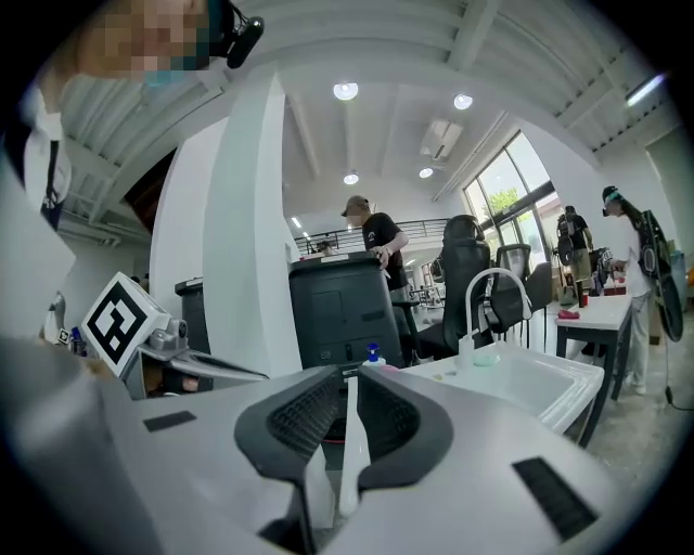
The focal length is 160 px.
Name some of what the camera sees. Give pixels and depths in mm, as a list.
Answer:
- faucet (470, 308): 499 mm

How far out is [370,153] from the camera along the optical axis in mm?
4388

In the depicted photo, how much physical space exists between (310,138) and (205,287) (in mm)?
5154

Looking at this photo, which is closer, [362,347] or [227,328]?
[227,328]

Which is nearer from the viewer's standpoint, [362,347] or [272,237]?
[272,237]

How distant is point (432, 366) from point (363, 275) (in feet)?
1.624

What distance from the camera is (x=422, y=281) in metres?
5.877

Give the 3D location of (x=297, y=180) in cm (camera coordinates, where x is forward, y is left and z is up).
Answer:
(505.1, 175.5, 349.7)

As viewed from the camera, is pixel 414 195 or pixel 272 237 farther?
pixel 414 195

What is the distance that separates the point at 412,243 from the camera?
5.868m

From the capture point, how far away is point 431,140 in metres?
3.649

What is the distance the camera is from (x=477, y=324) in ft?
2.466

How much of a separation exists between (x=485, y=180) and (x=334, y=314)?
677.5 centimetres

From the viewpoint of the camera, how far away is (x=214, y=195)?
1.415 ft

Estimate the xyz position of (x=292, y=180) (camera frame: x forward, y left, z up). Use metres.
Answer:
(5.014, 1.941, 3.491)

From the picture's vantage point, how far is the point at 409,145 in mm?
4050

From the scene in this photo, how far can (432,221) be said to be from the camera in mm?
5937

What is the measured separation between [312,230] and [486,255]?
557.9cm
